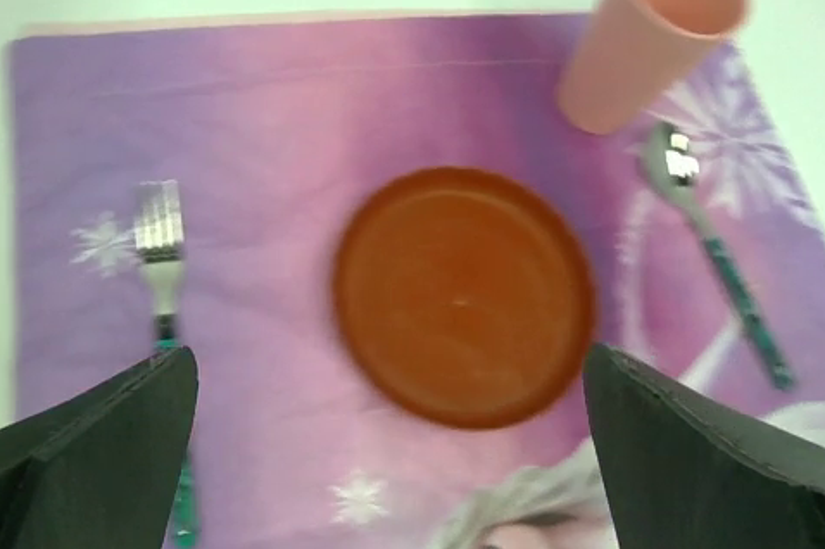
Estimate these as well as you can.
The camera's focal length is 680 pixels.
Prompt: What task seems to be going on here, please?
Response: Setting or clearing a table

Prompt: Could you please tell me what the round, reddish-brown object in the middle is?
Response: A plate

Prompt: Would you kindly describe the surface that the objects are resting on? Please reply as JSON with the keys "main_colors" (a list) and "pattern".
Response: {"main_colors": ["purple", "pink"], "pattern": "white snowflakes"}

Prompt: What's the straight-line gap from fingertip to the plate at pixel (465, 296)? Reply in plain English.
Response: Straight-line range from the fingertips to the plate at pixel (465, 296): 11.7 in.

